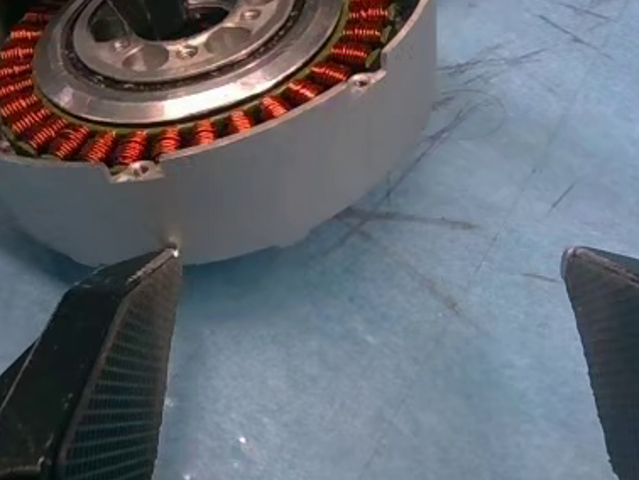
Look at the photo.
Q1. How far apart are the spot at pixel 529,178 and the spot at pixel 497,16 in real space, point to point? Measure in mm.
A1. About 56 mm apart.

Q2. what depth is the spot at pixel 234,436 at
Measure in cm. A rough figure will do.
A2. 11 cm or so.

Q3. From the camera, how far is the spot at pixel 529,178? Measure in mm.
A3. Its depth is about 151 mm.

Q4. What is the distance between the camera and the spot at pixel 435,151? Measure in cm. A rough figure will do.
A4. Approximately 15 cm.

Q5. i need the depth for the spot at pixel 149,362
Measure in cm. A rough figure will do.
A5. Estimated at 9 cm.

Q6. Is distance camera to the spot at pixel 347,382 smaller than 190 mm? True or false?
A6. True

